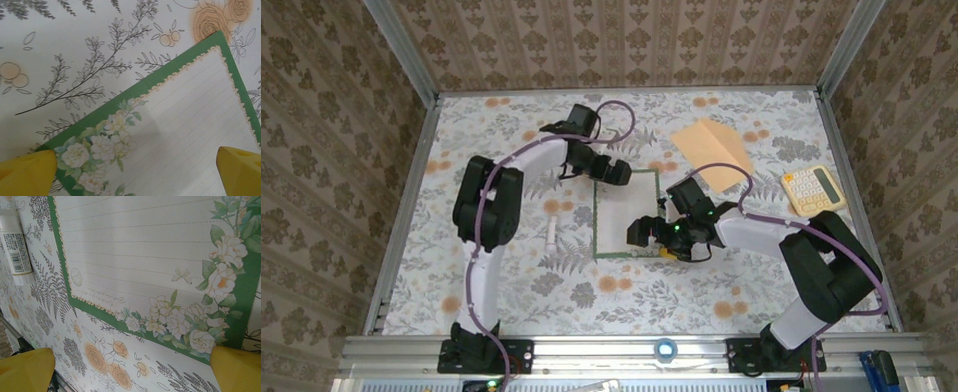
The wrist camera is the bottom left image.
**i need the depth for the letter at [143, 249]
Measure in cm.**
I'd estimate 10.1 cm.

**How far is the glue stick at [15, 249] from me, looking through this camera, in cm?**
Approximately 20.7 cm.

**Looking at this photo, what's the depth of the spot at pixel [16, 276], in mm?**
It's 219 mm away.

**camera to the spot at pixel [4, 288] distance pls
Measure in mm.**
Somewhere near 398 mm.

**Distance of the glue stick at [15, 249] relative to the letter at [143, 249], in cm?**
Estimated: 19.4 cm.

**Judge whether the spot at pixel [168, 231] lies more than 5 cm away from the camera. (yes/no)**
Yes

